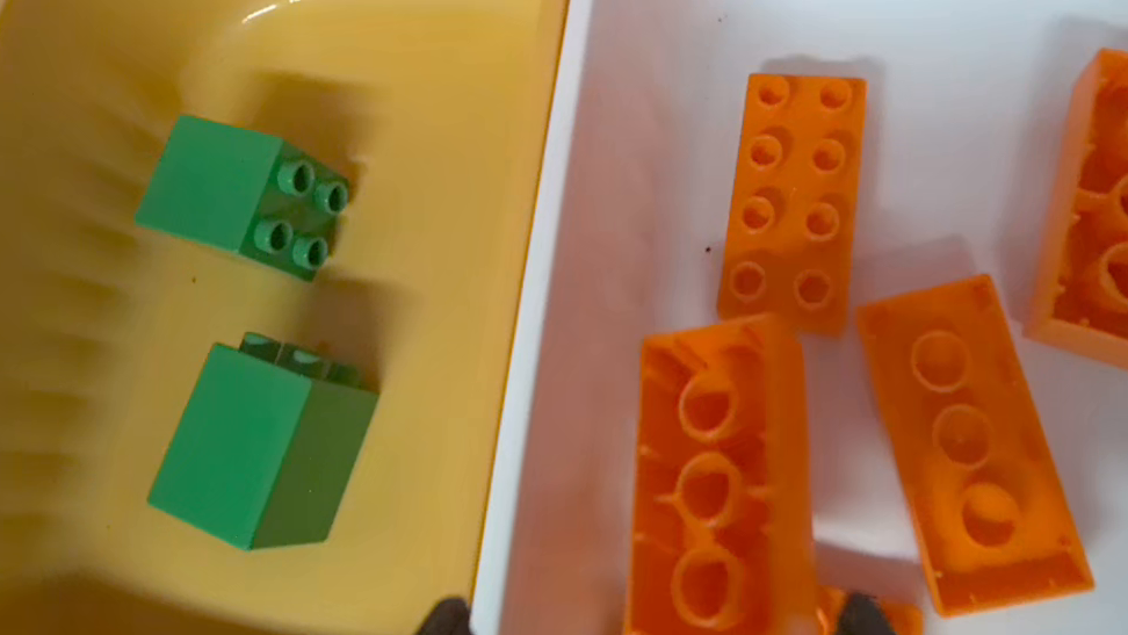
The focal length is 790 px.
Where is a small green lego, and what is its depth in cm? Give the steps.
Position in the image: (277, 413)
Edge pixels: (183, 412), (349, 479)
Span in pixels = sqrt((349 - 183)**2 + (479 - 412)**2) = 179 px
True span ~ 4.3 cm
Depth = focal length * true span / span in pixels = 790 * 4.3 / 179 = 19.0 cm
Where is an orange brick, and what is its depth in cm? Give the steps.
Position in the image: (997, 539)
Edge pixels: (898, 468), (1041, 429)
Span in pixels = sqrt((1041 - 898)**2 + (468 - 429)**2) = 148 px
True span ~ 3.1 cm
Depth = focal length * true span / span in pixels = 790 * 3.1 / 148 = 16.5 cm
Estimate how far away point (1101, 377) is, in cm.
18.3
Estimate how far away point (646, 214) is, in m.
0.202
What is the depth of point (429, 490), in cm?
20.8
